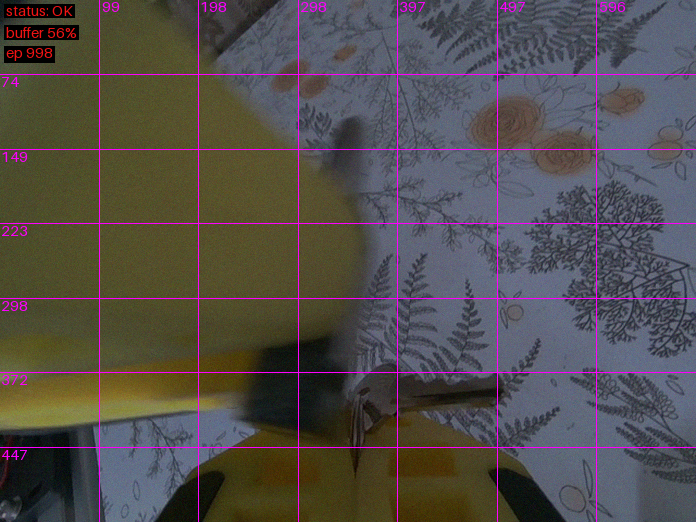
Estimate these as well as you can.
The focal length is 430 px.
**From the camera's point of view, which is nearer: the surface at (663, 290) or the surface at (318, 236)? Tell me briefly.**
Pretty sure it's the surface at (318, 236).

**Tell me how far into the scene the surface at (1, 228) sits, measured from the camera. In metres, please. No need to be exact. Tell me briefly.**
That's 0.03 m.

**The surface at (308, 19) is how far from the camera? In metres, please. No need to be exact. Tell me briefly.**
0.42 m.

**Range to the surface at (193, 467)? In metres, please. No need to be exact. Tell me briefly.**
0.23 m or so.

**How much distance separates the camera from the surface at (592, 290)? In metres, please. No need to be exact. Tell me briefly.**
Maybe 0.18 m.

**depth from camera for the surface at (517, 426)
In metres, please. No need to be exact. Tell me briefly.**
Somewhere near 0.17 m.

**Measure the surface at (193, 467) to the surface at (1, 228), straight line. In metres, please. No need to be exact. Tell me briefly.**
The distance is about 0.24 m.

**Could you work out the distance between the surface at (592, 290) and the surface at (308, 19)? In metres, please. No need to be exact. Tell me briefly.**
About 0.38 m, straight-line.

